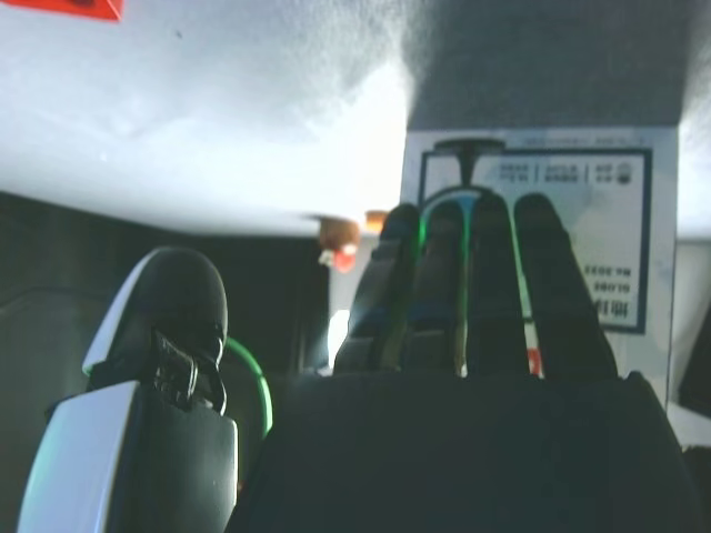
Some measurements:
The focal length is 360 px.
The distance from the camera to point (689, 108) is 159 mm.
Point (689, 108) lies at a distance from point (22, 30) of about 315 mm.
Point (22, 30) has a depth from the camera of 167 mm.
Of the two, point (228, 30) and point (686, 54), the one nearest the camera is point (686, 54).
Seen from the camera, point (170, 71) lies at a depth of 186 mm.
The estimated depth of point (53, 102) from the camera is 238 mm.
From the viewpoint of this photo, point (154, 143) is 291 mm away.
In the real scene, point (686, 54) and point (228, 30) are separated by 181 mm, point to point.
